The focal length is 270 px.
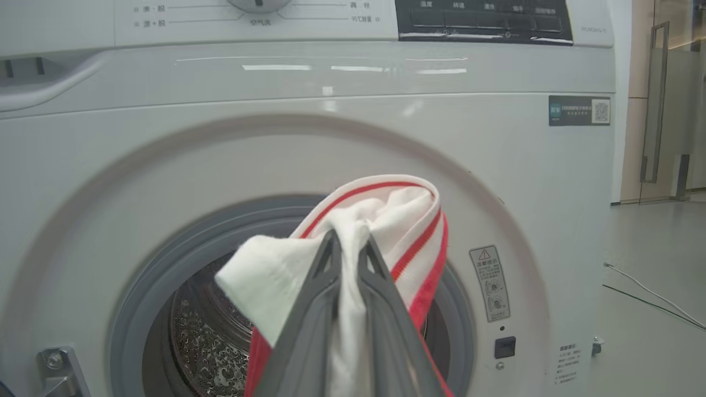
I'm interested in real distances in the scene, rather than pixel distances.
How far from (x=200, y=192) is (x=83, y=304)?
0.135m

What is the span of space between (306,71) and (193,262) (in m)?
0.176

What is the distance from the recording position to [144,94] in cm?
19.5

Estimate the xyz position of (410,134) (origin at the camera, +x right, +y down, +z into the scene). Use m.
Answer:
(0.047, -0.065, 0.222)

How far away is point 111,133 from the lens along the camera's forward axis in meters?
0.200

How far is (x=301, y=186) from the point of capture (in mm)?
225

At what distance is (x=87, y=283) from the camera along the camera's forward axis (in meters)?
0.211

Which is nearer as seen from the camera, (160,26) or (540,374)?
(160,26)

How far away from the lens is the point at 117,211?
21.1 centimetres

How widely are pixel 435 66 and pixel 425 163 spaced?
0.077m

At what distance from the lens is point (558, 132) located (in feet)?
0.756

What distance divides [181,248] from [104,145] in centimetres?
9.9

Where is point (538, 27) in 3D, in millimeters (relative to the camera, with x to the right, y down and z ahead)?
(154, -155, 215)

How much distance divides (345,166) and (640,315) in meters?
1.503

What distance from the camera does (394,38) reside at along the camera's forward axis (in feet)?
0.659

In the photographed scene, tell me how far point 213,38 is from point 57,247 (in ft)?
0.702

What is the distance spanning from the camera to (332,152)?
223 mm

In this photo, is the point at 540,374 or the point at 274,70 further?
the point at 540,374

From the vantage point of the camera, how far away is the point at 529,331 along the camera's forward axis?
278 millimetres

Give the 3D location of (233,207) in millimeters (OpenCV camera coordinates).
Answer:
(-99, -4, 220)
